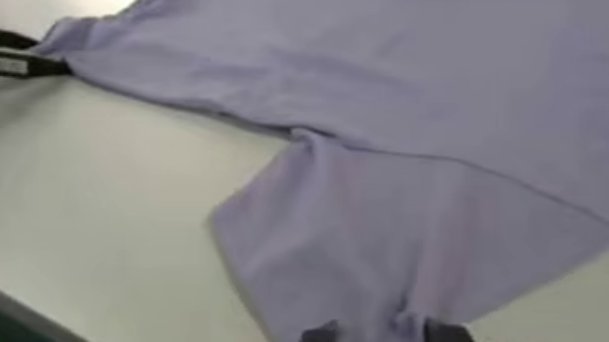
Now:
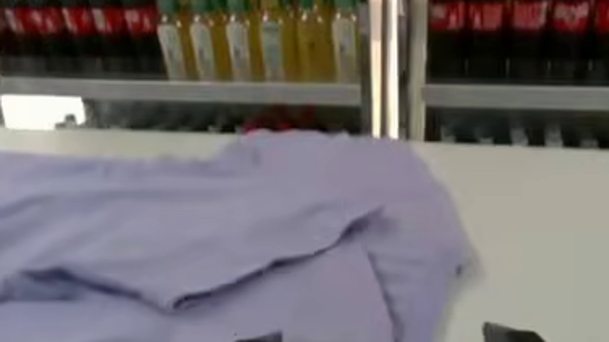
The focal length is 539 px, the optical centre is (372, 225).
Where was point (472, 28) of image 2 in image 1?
out of view
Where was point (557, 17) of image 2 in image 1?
out of view
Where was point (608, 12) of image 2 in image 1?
out of view
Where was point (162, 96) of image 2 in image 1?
out of view
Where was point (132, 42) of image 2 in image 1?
out of view
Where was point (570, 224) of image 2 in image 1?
out of view
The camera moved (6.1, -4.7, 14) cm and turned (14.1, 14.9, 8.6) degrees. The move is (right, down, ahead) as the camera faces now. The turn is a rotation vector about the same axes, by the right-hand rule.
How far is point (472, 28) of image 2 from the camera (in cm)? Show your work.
In image 1: out of view, so can't triangulate
Estimated depth ≈ 96.0 cm
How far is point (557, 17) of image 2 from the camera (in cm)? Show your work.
In image 1: out of view, so can't triangulate
Estimated depth ≈ 92.3 cm
